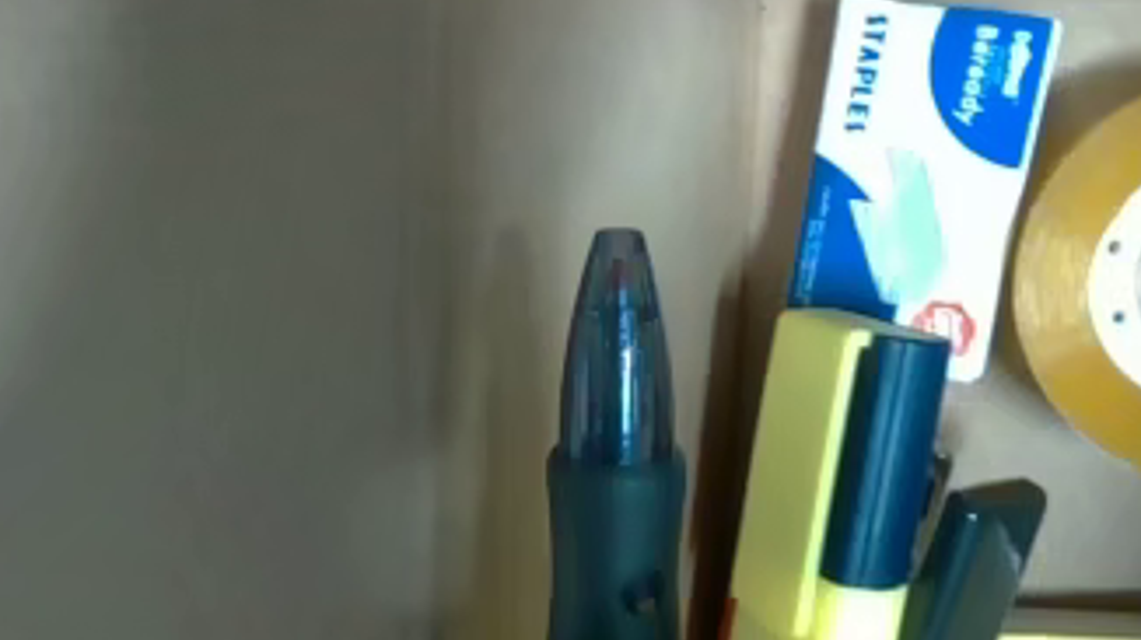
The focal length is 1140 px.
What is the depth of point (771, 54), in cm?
17.2
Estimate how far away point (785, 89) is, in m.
0.173
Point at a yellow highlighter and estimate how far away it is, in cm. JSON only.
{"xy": [859, 368], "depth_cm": 14.1}
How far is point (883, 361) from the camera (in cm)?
13.9
